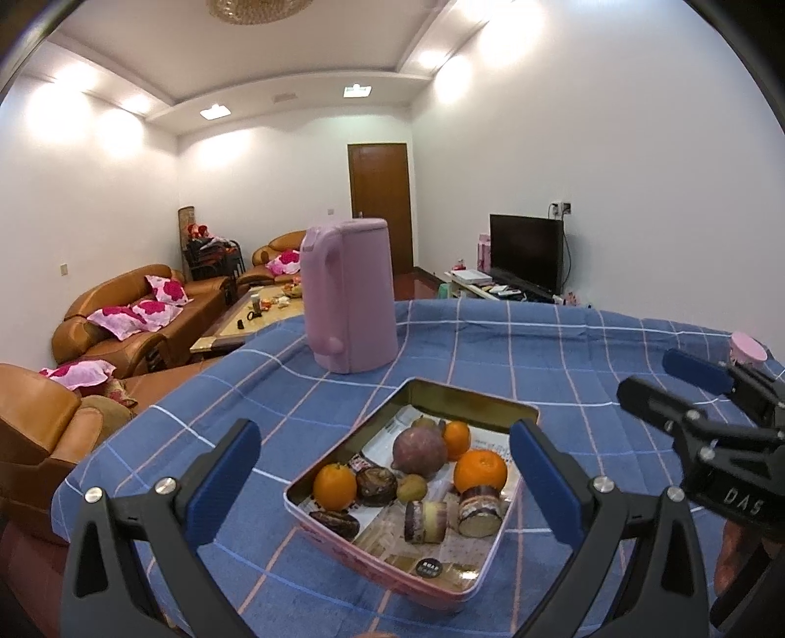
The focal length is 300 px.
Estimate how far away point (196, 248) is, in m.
3.29
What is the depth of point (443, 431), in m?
0.27
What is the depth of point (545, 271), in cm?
159.1
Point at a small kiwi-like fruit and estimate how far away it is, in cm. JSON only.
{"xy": [412, 488], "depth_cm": 21.8}
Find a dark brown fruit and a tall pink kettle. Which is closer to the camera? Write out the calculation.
Dark brown fruit: pixel (377, 484), depth ≈ 22.2 cm
Tall pink kettle: pixel (344, 257), depth ≈ 37.9 cm
Depths: 22.2 < 37.9
Closer to the camera: dark brown fruit
